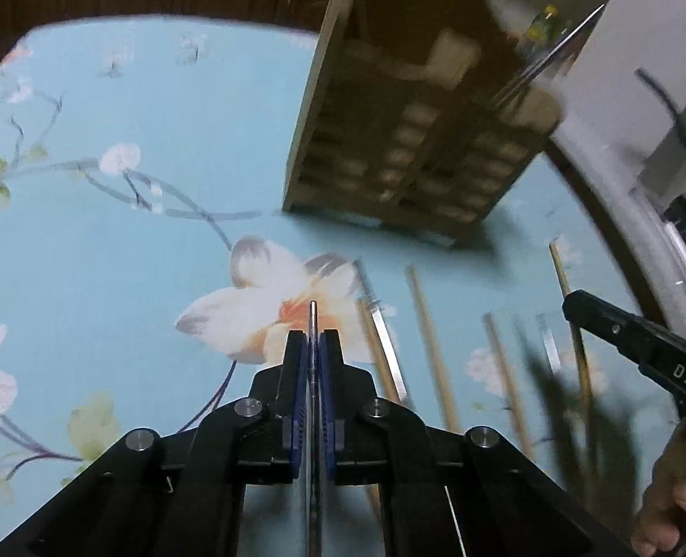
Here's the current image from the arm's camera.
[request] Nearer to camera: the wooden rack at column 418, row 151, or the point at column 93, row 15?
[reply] The wooden rack at column 418, row 151.
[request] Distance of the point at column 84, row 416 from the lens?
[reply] Roughly 11.6 centimeters.
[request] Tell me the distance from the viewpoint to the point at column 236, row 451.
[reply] Roughly 6.3 centimeters.
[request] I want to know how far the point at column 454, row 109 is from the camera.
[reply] Roughly 16.5 centimeters.
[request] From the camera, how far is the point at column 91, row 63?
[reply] Roughly 24.6 centimeters.
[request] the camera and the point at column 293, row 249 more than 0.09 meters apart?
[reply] Yes.
